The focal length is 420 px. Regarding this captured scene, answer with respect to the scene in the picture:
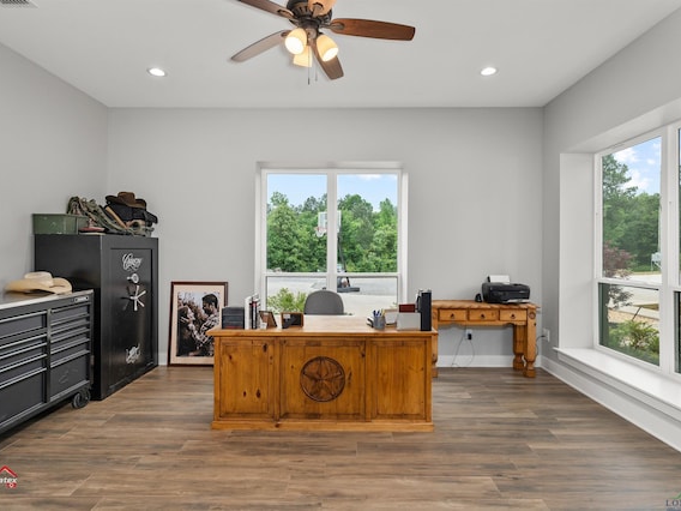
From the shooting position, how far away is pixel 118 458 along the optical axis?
2662 millimetres

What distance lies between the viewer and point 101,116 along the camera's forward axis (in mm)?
4704

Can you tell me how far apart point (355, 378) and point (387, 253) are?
225 centimetres

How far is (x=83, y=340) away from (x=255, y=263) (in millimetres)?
1882

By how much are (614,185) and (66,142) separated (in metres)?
5.35

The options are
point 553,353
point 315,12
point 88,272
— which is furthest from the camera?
point 553,353

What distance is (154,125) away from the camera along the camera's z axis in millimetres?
4845

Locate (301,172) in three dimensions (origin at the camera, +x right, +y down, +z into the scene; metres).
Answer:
(-0.47, -1.00, 5.08)

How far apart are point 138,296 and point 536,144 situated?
4.62 metres

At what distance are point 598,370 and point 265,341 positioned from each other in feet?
9.30

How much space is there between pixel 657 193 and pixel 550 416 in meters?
2.04

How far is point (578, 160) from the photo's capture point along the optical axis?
4.40 m

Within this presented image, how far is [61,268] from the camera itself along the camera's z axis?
3.69m

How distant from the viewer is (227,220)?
16.0 ft

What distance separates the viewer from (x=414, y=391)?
10.1 feet

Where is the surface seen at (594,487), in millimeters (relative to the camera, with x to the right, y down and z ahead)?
(1407, 1288, 2372)

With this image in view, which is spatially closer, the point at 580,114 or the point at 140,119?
the point at 580,114

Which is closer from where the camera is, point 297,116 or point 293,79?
point 293,79

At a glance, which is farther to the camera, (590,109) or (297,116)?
(297,116)

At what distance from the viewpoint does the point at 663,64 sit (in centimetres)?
297

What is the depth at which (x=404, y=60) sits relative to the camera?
11.8 ft

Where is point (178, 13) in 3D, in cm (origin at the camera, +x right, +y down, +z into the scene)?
(-112, -167, 292)

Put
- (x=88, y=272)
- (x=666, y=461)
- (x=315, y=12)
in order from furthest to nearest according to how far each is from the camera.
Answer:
(x=88, y=272) → (x=666, y=461) → (x=315, y=12)
